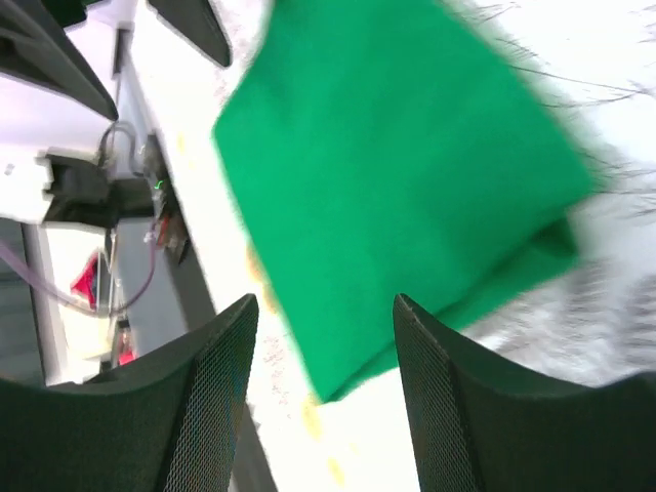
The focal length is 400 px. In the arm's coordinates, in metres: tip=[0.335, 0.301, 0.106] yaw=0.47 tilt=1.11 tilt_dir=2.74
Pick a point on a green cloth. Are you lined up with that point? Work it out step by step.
Green cloth: at (395, 163)
Going straight down, the gripper lands at: (439, 280)
Error right in the picture ≈ -0.025 m
Error up in the picture ≈ 0.057 m
Picture right, in the arm's axes = (cos(yaw), sin(yaw)) = (cos(0.47), sin(0.47)) = (0.892, 0.453)
Picture up, in the arm's axes = (-sin(yaw), cos(yaw)) = (-0.453, 0.892)
Move = error right · picture right + error up · picture up = -0.025 · (0.892, 0.453) + 0.057 · (-0.453, 0.892) = (-0.048, 0.040) m
Goal = tip + move = (0.335, 0.301) + (-0.048, 0.040) = (0.287, 0.341) m
Distance to move = √((-0.048)² + 0.040²) = 0.062 m
Lined up (within 0.02 m)? 0.062 ≥ 0.02, so no
